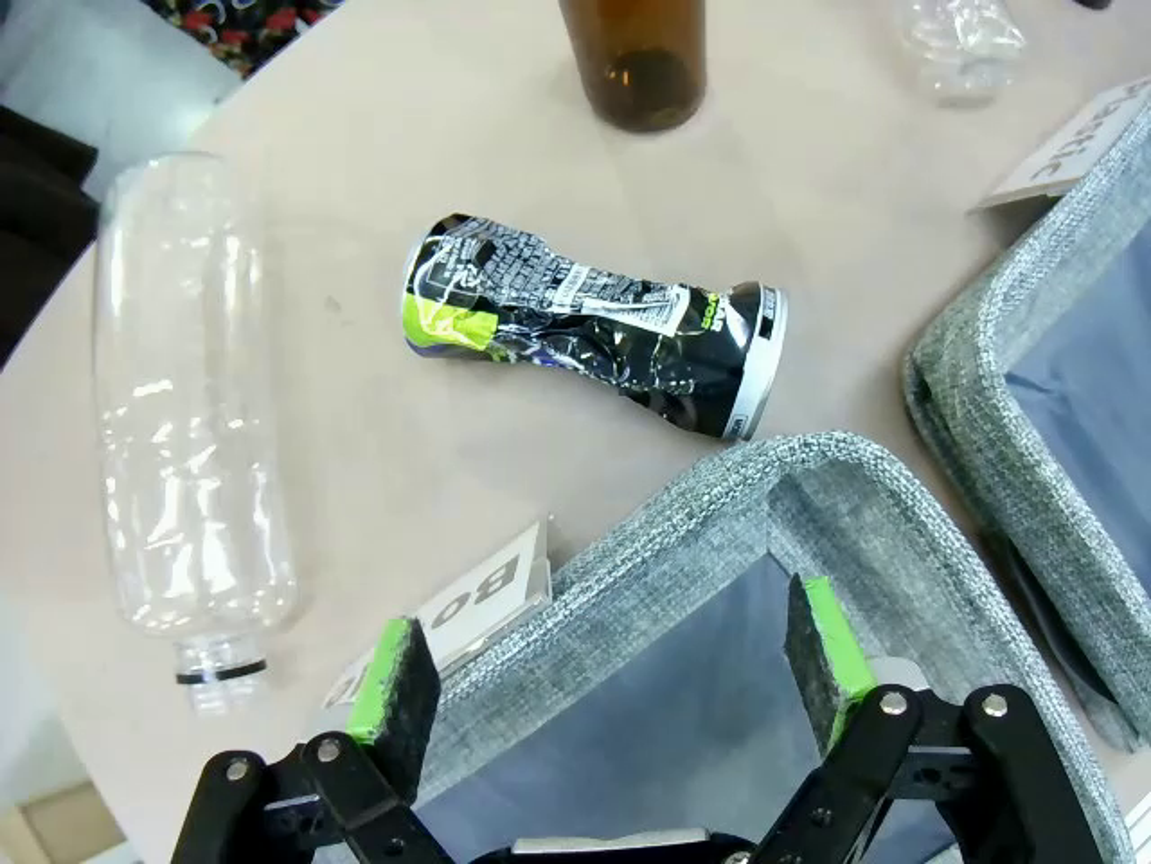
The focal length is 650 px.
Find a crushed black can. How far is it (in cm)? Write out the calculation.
Pixel: (592, 326)
Edge pixels: (405, 282), (776, 370)
Size in pixels = √((776 − 405)² + (370 − 282)²) = 381 px
Real size ≈ 12.4 cm
Depth = focal length × real size ÷ size in pixels = 650 × 12.4 ÷ 381 = 21.2 cm
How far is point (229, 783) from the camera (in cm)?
8.1
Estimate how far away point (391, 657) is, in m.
0.119
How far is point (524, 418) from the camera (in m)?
0.255
